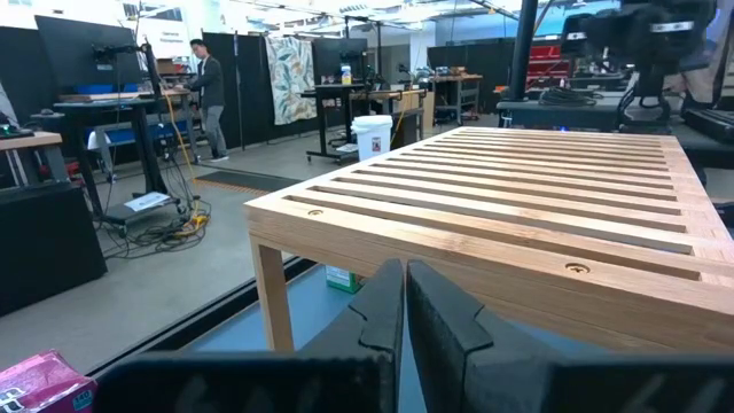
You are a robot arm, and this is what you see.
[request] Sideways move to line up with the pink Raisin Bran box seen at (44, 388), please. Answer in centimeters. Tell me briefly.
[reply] It's 15.2 centimeters left.
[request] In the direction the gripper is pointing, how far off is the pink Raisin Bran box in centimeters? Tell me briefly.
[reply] About 2.7 centimeters, forward only.
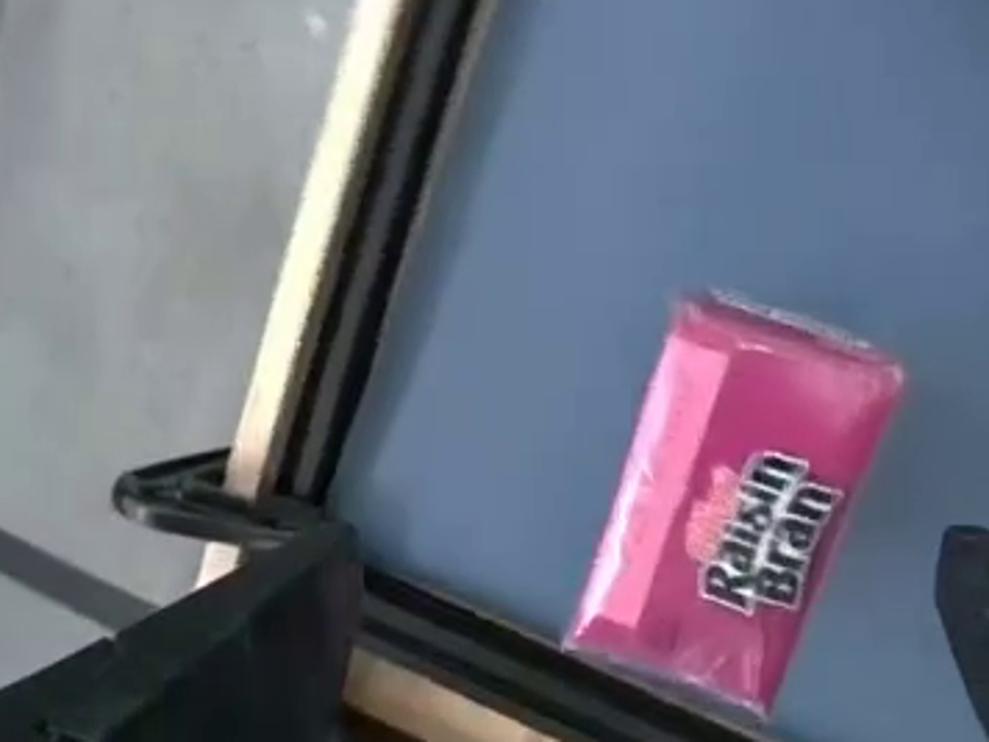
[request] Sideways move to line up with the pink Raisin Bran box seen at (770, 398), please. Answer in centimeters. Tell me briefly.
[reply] It's 2.4 centimeters right.
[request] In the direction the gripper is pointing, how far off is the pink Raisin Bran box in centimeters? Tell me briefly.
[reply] About 5.1 centimeters, forward only.
